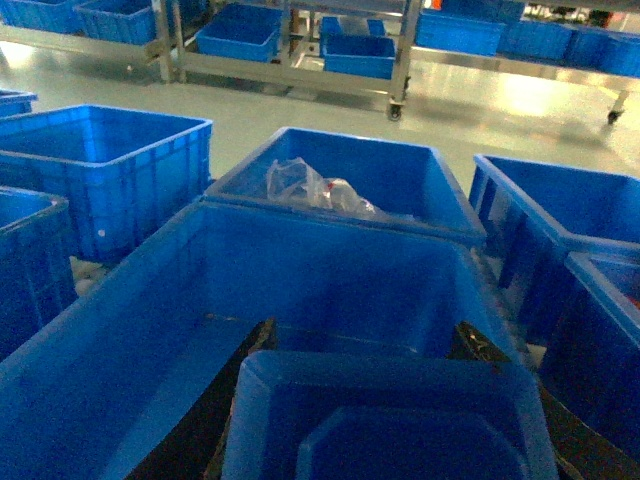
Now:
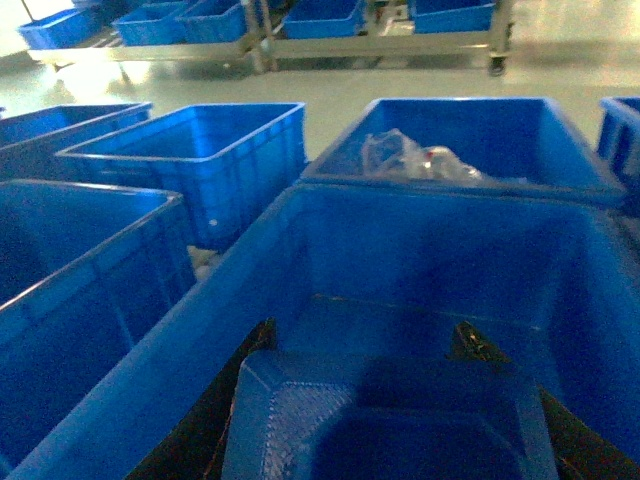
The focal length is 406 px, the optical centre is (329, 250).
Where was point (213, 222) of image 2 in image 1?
[101, 233]
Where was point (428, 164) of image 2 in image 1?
[328, 194]
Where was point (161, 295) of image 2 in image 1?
[31, 309]
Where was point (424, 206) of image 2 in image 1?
[322, 233]
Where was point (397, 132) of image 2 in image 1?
[301, 161]
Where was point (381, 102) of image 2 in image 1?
[289, 130]
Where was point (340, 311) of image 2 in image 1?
[234, 331]
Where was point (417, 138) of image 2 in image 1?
[319, 169]
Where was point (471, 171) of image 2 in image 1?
[366, 204]
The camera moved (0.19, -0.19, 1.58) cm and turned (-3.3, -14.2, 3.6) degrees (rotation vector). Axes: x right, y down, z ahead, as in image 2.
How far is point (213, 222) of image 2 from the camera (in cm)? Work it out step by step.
Match in image 1: (101, 233)
Lens distortion: small
Without the rotation = (101, 233) rotated by (3.3, 14.2, -3.6) degrees = (218, 222)
Shift in x = 218 - 213 = 5 px, too small to triangulate
Depth by eye ≈ 64.6 cm
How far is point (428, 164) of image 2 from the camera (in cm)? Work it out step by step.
Match in image 1: (328, 194)
Lens distortion: small
Without the rotation = (328, 194) rotated by (3.3, 14.2, -3.6) degrees = (427, 165)
Shift in x = 427 - 428 = -1 px, too small to triangulate
Depth by eye ≈ 69.8 cm
